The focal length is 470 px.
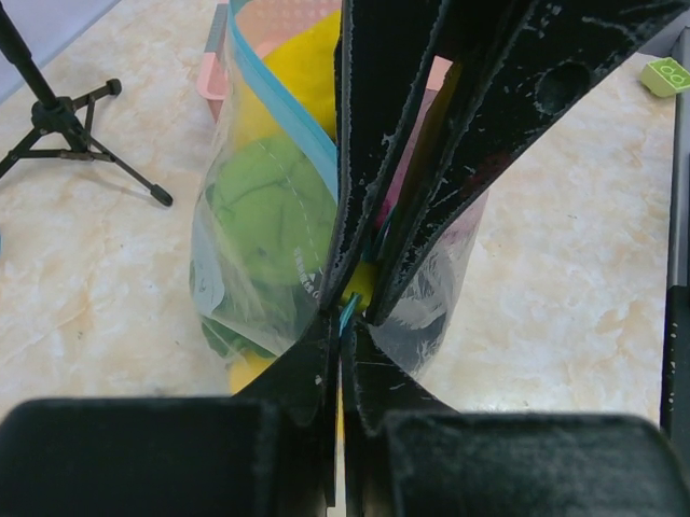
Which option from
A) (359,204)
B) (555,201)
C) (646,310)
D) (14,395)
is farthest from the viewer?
(555,201)

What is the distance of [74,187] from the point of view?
1.485ft

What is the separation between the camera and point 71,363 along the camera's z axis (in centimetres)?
36.0

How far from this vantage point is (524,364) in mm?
363

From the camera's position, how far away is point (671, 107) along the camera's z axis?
1.689ft

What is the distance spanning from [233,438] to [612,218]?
1.581 feet

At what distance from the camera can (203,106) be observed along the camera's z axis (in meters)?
0.515

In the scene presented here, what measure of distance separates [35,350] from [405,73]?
0.398m

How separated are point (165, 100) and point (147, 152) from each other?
0.079m

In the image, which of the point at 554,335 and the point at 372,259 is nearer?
the point at 372,259

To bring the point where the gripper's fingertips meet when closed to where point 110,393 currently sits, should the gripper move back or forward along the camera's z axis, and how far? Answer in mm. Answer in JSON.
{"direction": "forward", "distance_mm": 199}

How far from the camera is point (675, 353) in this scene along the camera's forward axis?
36.5cm

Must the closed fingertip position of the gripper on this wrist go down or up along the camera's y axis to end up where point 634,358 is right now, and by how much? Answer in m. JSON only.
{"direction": "down", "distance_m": 0.059}

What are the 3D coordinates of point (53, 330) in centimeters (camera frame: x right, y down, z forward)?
(-23.8, 5.9, 37.4)

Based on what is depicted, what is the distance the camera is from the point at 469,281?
401 millimetres

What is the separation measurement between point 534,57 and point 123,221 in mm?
429

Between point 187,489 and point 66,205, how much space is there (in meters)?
0.490

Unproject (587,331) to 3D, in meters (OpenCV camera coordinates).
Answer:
(0.196, 0.059, 0.377)

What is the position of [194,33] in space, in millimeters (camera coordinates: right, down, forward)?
(-191, -286, 586)

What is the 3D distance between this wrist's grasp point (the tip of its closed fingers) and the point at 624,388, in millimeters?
306

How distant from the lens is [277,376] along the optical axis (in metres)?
0.090

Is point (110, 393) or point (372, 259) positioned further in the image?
point (110, 393)

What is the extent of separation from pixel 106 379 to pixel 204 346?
77 mm

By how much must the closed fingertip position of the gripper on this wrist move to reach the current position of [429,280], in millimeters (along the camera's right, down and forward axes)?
(35, -11, 36)

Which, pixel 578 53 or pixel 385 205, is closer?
pixel 578 53

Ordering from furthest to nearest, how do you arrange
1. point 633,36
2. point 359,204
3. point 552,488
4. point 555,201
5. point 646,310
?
point 555,201 → point 646,310 → point 359,204 → point 633,36 → point 552,488

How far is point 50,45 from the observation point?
0.568 meters
